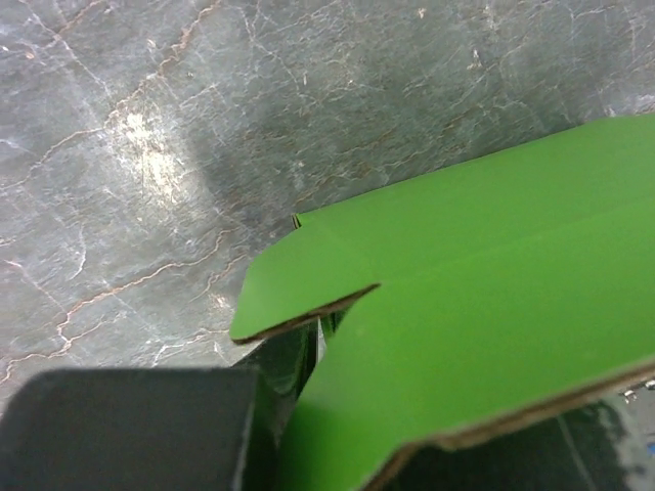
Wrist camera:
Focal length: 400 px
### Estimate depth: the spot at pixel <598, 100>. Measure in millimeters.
159 millimeters

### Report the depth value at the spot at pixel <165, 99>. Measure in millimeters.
124 millimeters

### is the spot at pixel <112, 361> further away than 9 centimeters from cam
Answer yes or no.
Yes

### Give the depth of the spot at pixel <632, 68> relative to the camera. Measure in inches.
6 inches

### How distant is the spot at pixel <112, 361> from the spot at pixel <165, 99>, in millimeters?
101 millimeters

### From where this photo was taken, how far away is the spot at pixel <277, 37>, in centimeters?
12 centimeters

